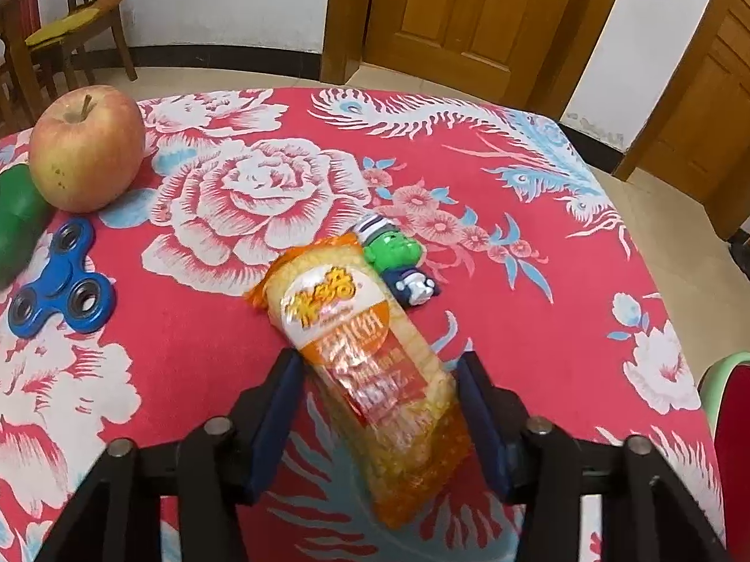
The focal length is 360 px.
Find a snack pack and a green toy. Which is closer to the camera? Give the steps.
Snack pack: pixel (388, 396), depth ≈ 10.4 cm
Green toy: pixel (392, 248), depth ≈ 14.1 cm
Compare the depths: 10.4 < 14.1
Answer: snack pack
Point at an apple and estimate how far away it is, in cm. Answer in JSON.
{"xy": [100, 157], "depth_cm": 11.8}
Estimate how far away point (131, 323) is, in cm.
12.1
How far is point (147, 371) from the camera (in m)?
0.112
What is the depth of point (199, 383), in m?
0.115
